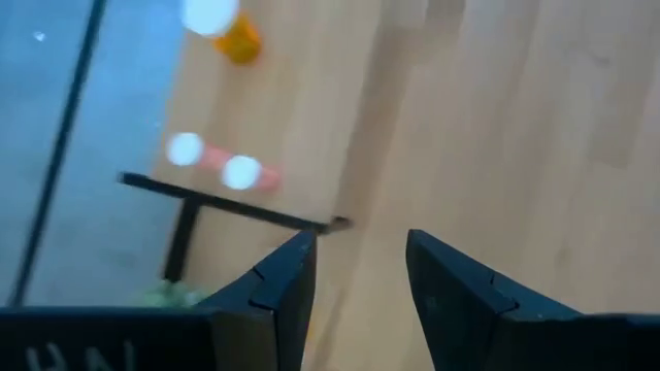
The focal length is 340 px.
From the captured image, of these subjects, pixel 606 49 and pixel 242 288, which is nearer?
pixel 242 288

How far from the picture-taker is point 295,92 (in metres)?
0.319

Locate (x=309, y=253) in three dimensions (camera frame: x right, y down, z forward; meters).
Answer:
(-0.006, 0.017, 0.086)

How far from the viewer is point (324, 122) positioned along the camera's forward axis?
0.313 meters

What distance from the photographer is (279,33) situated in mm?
325

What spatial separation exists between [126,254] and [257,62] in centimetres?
129.0

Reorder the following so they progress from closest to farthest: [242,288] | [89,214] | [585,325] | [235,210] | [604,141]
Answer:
[585,325] < [242,288] < [235,210] < [604,141] < [89,214]

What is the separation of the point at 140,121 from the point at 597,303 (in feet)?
4.951

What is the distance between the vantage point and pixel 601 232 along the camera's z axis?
396mm

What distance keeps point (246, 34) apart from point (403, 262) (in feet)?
1.044

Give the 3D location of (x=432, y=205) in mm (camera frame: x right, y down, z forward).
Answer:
(130, 22, 432)

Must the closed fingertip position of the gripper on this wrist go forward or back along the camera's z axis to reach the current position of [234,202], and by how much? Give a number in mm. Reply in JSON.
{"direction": "forward", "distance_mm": 175}

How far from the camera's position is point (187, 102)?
13.10 inches

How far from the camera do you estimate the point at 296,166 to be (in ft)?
1.028

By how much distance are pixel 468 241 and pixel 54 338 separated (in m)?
0.439

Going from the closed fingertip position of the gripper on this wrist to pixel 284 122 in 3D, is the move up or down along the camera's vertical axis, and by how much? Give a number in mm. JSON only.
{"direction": "up", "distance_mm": 83}

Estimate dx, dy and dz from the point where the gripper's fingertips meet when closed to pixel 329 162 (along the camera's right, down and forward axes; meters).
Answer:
(-0.013, -0.044, 0.200)

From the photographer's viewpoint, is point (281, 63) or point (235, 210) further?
point (281, 63)

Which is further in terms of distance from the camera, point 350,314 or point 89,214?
point 89,214

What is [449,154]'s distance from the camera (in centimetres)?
43.4

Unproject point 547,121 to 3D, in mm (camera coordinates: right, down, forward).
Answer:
(271, -85, 417)

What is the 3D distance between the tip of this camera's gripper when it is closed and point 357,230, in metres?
0.338

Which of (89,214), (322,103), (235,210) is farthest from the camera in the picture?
(89,214)

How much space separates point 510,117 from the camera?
424mm

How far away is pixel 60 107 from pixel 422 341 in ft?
5.594

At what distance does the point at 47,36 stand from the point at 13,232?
861 millimetres

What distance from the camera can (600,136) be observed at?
405mm
